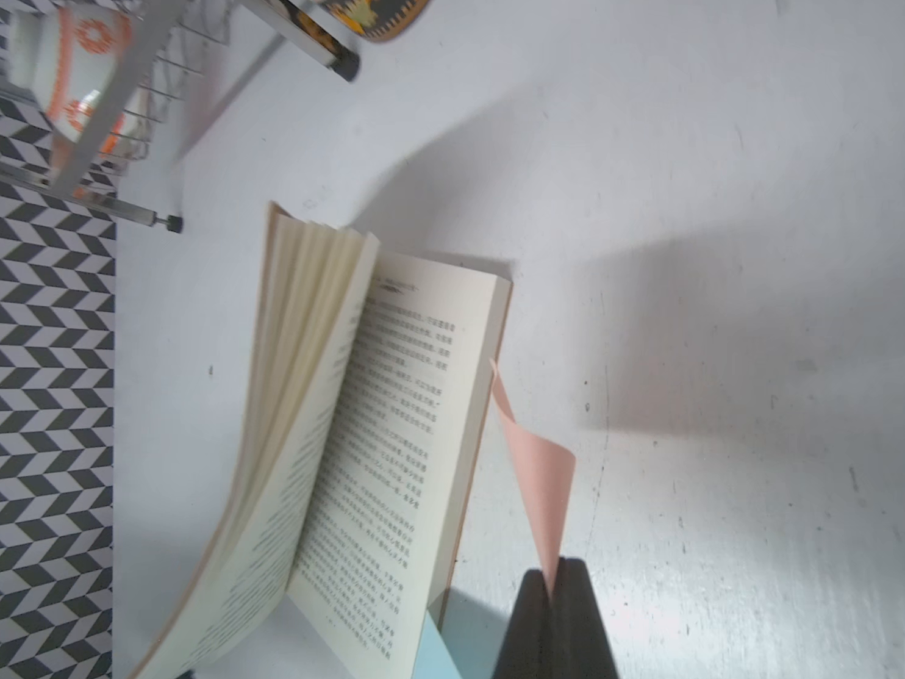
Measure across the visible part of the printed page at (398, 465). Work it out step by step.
Actual size ≈ 21.5 cm
Endpoints: (346, 665), (451, 266)
Apparent size = √((451 - 346)² + (665 - 266)²) = 413 px
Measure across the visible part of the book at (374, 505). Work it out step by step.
Actual size ≈ 10.2 cm
Endpoints: (236, 462), (459, 532)
Apparent size = √((459 - 236)² + (532 - 462)²) = 234 px
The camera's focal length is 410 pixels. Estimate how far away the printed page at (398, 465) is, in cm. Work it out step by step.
Distance from the camera = focal length · actual size / apparent size = 410 · 21.5 / 413 = 21.3 cm
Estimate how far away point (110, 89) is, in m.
0.265
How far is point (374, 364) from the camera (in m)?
0.223
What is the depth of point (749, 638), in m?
0.128
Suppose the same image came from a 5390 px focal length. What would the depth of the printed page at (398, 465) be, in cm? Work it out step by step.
Distance from the camera = focal length · actual size / apparent size = 5390 · 21.5 / 413 = 280.6 cm
